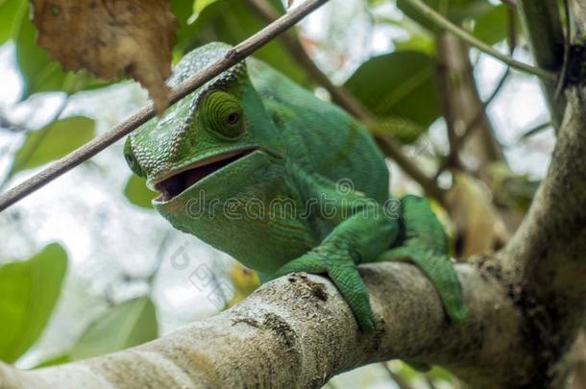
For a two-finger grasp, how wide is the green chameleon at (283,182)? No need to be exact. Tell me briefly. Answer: 6 cm, roughly.
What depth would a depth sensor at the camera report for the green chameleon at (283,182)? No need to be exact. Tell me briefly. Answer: 38 cm.
